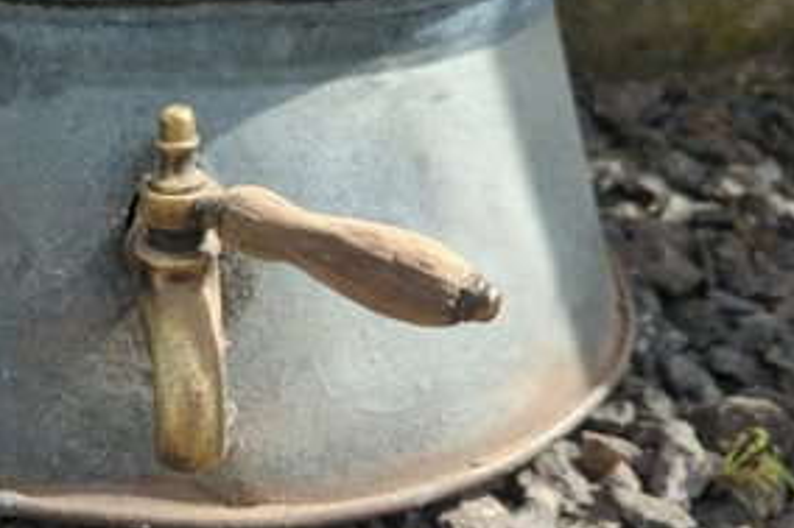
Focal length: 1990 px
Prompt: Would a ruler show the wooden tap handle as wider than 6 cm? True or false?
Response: false

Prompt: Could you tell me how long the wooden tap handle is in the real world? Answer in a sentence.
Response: The actual length of the wooden tap handle is close to 9.1 cm.

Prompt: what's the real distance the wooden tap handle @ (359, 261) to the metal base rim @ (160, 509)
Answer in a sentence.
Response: The real-world distance between the wooden tap handle @ (359, 261) and the metal base rim @ (160, 509) is approximately 15.1 cm.

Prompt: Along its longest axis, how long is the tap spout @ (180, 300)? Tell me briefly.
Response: The length of the tap spout @ (180, 300) is about 12.3 cm.

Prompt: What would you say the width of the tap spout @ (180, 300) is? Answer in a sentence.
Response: Side to side, the width of the tap spout @ (180, 300) is about 2.6 cm.

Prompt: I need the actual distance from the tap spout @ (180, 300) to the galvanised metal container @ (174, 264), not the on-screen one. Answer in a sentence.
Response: The direct distance between the tap spout @ (180, 300) and the galvanised metal container @ (174, 264) works out to 1.4 cm.

